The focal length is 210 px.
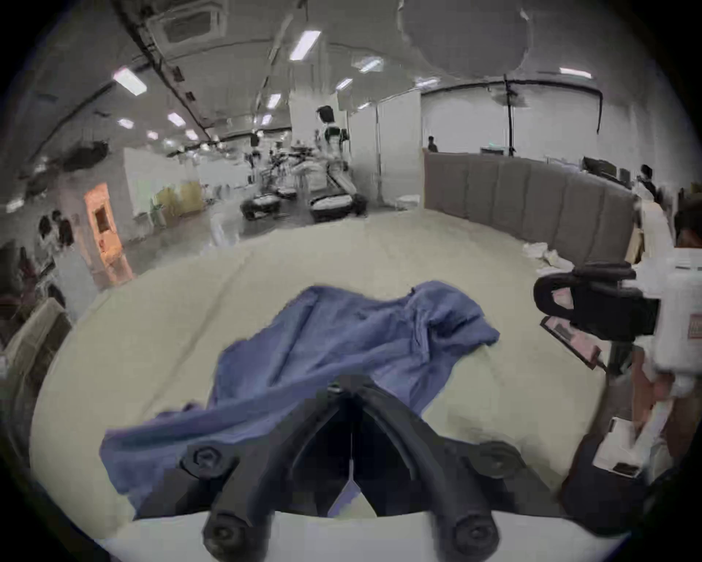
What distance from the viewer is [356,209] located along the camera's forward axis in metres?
2.46

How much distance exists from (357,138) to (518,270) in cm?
387.6

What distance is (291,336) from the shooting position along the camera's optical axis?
0.32 meters

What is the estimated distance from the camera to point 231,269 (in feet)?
1.96

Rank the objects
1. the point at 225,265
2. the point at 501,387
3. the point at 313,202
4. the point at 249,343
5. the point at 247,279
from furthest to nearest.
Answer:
the point at 313,202 > the point at 225,265 > the point at 247,279 > the point at 249,343 > the point at 501,387

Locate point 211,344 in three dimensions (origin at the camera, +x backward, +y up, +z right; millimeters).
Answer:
(-320, -116, -260)

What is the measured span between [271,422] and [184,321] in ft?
1.15

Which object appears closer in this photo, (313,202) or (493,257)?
(493,257)

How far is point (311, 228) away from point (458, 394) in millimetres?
873

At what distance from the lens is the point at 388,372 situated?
237mm

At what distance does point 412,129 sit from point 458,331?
289.2cm

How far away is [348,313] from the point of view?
373mm

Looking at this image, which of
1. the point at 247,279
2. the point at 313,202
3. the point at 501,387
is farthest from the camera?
the point at 313,202

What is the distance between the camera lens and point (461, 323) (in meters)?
0.29

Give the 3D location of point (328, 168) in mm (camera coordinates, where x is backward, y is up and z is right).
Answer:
(-2290, 1391, -285)

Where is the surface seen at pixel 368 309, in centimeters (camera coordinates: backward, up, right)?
(-37.2, -4.9, 3.0)

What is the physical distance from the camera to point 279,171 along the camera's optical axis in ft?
13.65

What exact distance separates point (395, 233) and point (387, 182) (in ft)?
8.93

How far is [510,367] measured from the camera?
0.813ft

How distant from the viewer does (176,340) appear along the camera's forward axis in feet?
1.06

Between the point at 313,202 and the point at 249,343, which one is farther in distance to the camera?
the point at 313,202

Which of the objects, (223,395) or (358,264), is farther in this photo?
(358,264)

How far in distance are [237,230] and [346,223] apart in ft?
9.30
